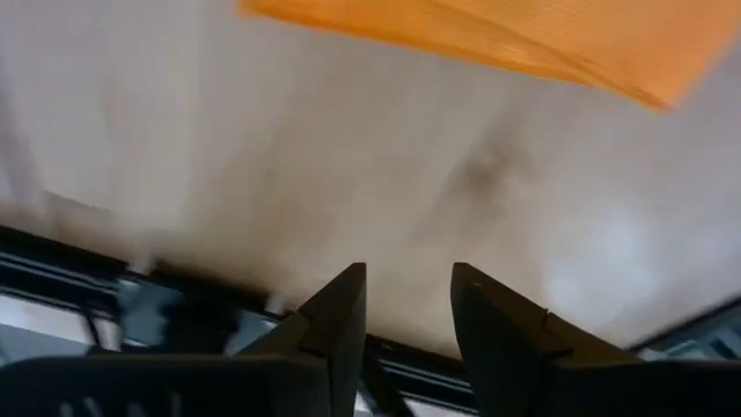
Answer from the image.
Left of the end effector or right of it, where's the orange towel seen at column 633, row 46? From what I can see, right.
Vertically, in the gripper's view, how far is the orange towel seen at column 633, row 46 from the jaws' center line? Nudge it 2.6 inches up.
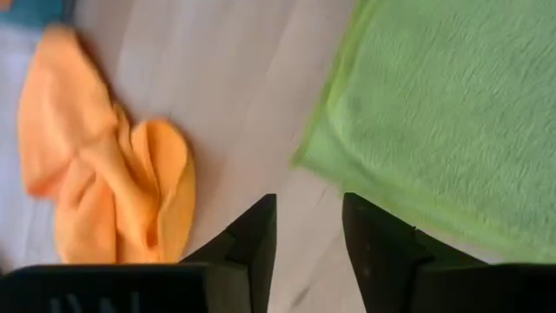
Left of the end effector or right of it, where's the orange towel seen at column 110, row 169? From what I can see, left.
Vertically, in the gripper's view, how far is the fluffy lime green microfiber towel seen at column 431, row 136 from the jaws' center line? Nudge it 0.6 inches up.
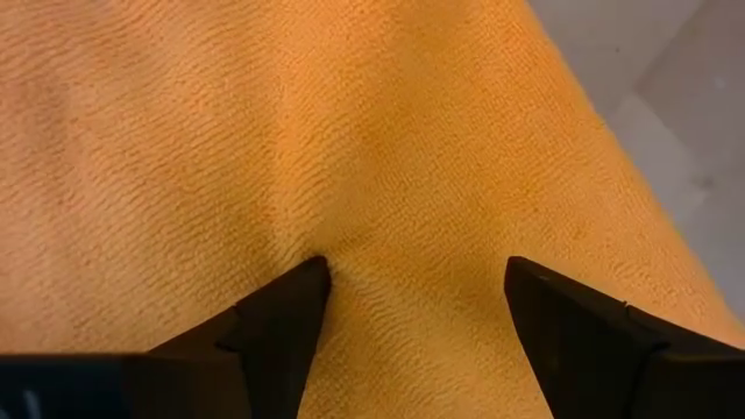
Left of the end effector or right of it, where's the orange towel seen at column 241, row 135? From what I can see, left.
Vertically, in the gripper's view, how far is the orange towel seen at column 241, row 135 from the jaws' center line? Nudge it 1.6 inches up.
